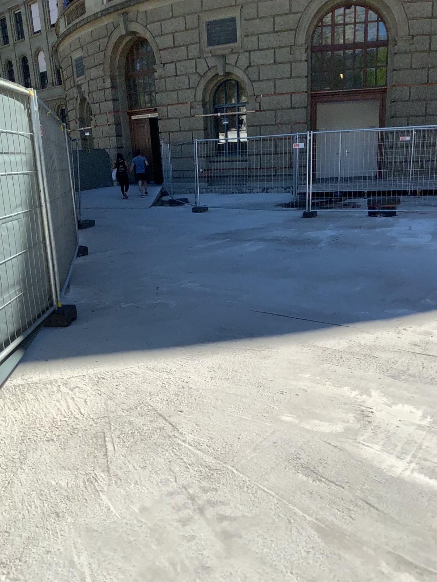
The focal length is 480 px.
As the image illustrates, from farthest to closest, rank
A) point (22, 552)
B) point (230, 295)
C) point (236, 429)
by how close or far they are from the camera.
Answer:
point (230, 295) > point (236, 429) > point (22, 552)

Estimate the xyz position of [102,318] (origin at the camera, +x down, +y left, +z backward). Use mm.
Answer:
(268, 1081, -4469)

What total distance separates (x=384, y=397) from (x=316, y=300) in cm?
193

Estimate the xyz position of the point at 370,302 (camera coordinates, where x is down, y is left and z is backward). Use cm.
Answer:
(12, -144, -460)

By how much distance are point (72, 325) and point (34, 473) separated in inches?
83.8

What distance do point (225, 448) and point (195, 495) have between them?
1.24 ft

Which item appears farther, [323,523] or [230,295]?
[230,295]

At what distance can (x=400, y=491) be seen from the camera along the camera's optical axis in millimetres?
2092

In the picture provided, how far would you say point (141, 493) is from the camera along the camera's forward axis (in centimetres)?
213

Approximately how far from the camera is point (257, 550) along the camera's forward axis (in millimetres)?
1812

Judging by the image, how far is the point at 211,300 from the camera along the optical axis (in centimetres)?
485

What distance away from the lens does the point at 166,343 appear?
3.83m

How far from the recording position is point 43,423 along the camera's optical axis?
2709mm

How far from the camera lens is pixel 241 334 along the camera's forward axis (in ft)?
13.1

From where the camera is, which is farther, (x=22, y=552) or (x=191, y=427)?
(x=191, y=427)

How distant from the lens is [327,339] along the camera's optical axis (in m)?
3.83

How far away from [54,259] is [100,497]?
287 cm

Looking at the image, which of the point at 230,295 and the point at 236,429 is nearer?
the point at 236,429

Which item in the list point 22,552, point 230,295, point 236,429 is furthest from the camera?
point 230,295

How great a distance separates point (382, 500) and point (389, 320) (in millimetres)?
2336

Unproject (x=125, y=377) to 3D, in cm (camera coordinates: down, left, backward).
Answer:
(59, 63, -326)

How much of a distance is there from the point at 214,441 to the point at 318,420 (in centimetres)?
60

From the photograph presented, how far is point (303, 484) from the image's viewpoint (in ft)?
7.09
